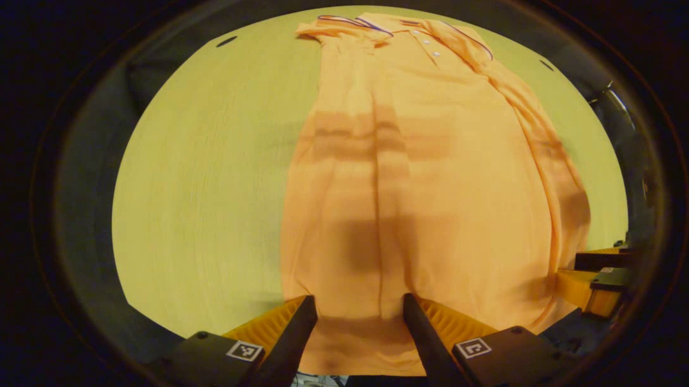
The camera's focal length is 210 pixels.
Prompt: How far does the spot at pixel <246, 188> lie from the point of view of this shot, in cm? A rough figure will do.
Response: 16 centimeters

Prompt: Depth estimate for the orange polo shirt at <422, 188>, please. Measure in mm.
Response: 138 millimeters

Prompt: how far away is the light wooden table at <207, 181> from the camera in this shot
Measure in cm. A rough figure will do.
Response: 16 centimeters

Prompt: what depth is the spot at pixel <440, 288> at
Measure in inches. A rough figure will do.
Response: 5 inches

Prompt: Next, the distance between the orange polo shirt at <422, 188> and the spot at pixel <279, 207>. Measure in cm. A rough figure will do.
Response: 11 centimeters

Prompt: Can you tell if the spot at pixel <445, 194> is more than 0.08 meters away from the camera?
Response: yes

